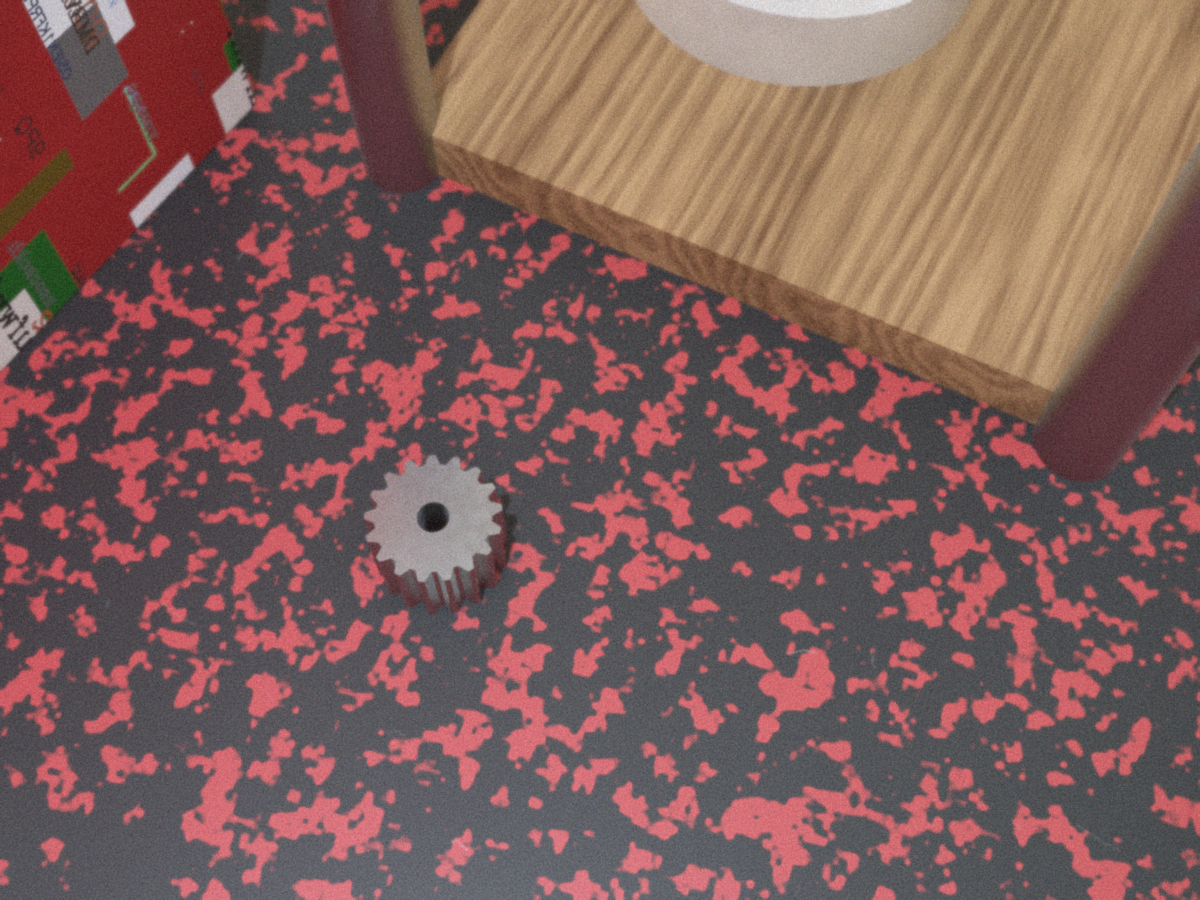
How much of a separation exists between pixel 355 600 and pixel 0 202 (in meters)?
0.116

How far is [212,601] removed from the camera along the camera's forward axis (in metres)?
0.319

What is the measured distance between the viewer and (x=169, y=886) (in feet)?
0.958

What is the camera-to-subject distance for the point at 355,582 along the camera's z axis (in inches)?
12.63

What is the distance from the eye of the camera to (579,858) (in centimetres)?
29.4

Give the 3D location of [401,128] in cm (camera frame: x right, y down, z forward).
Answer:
(-4.7, -7.6, 34.5)

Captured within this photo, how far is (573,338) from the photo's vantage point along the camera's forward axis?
1.142 feet

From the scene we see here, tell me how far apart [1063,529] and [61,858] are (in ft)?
0.739

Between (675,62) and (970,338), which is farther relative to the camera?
(675,62)

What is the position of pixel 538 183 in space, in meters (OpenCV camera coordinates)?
(-0.015, -0.064, 0.351)

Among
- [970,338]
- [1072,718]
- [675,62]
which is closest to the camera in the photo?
[1072,718]

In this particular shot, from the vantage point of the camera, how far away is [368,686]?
310mm

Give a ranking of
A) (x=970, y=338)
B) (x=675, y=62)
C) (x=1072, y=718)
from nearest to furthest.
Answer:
(x=1072, y=718) → (x=970, y=338) → (x=675, y=62)

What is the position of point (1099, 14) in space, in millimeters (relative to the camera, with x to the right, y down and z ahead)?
(128, -112, 372)

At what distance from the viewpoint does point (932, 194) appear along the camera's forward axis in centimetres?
34.7

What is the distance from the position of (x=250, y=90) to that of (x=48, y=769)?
0.176 m

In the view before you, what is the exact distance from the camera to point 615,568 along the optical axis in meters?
0.322

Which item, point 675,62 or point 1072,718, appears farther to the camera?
point 675,62

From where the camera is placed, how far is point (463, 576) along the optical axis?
12.03 inches

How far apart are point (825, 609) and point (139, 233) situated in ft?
0.630

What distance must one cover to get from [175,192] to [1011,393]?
0.693 ft

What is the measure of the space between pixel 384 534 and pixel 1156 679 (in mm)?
167
